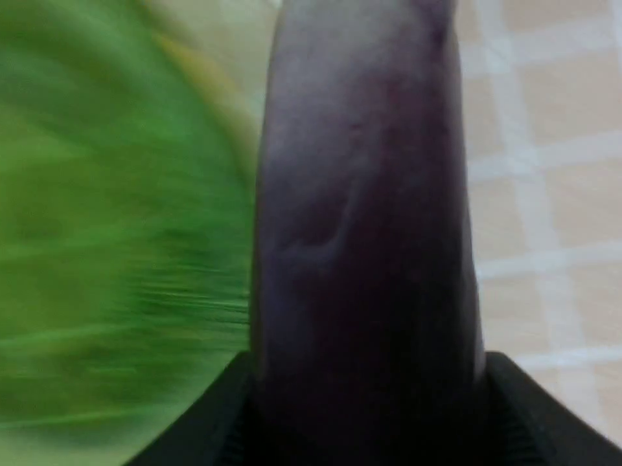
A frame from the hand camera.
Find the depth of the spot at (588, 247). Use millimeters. Somewhere near 202 millimeters.
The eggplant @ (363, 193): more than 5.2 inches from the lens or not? no
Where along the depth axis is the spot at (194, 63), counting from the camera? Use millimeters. The camera is 202 millimeters from the spot at (194, 63).
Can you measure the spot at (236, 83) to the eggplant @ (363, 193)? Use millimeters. approx 126 millimeters
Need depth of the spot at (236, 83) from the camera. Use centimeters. I'd estimate 20.3 centimeters.
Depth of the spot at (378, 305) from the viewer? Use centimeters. Its depth is about 8.9 centimeters.
